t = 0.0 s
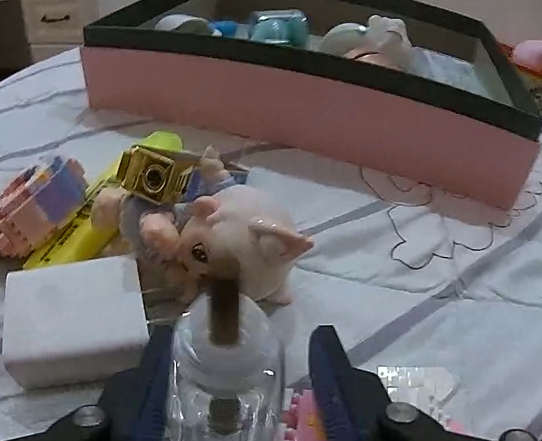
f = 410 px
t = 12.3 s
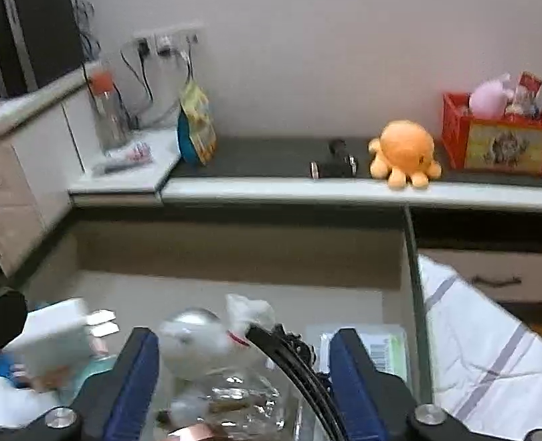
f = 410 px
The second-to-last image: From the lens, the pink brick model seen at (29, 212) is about 13.7 centimeters away.
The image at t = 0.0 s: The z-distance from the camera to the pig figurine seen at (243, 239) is 12.4 centimeters.
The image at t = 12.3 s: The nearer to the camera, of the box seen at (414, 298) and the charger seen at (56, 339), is the charger.
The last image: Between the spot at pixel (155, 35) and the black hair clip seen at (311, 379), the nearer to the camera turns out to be the black hair clip seen at (311, 379).
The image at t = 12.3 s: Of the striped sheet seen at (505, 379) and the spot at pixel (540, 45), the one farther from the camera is the spot at pixel (540, 45).
